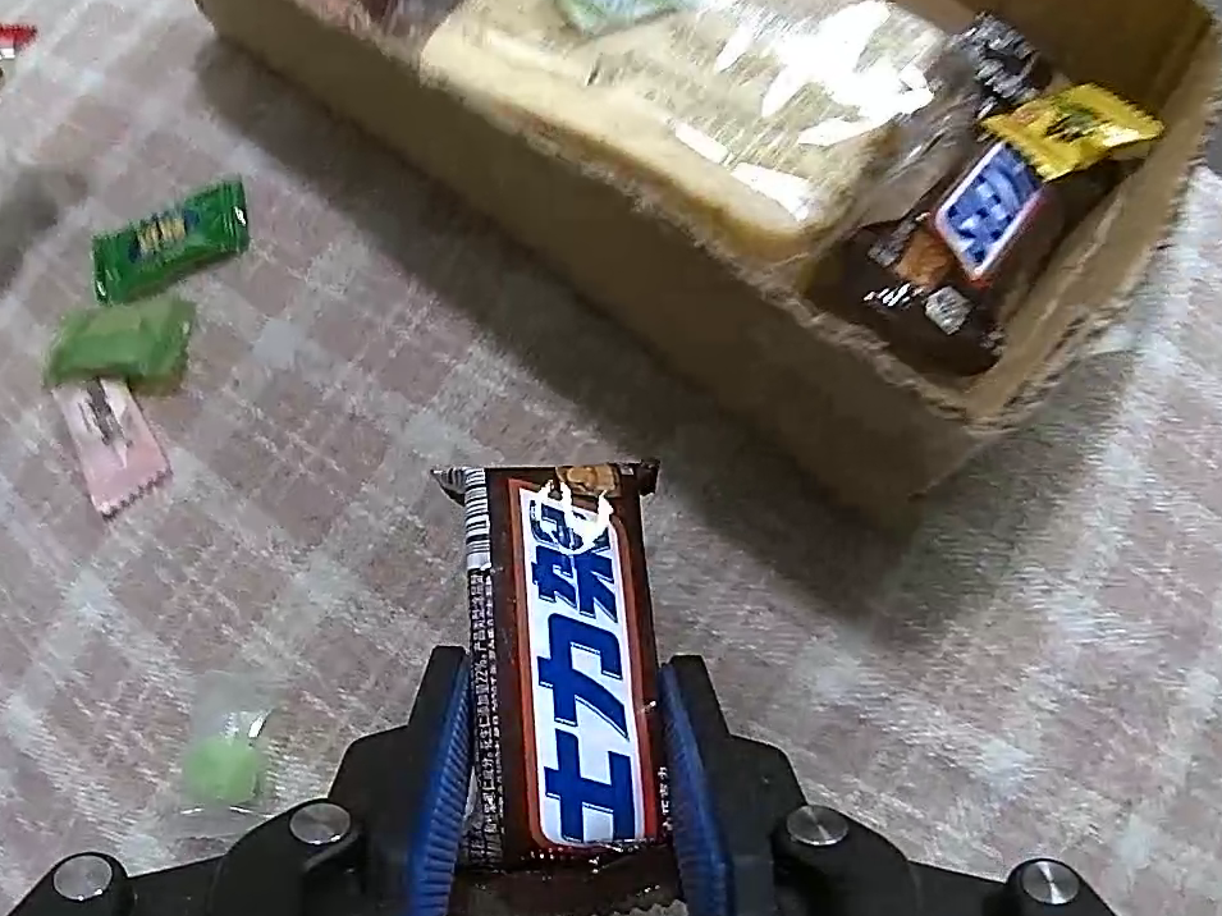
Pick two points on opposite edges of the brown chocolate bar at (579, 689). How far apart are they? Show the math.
Physical size ≈ 2.5 cm
Edges: (475, 694), (655, 686)
Size in the image = √((655 - 475)² + (694 - 686)²) = 180 px
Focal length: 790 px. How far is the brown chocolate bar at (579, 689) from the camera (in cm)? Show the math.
Depth = focal length × physical size / size in the image = 790 × 2.5 / 180 = 11.0 cm
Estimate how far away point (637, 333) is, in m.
0.164
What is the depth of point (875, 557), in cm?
15.4
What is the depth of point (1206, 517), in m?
0.146
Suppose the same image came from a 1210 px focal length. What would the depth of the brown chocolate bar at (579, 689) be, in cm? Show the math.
Depth = focal length × physical size / size in the image = 1210 × 2.5 / 180 = 16.8 cm
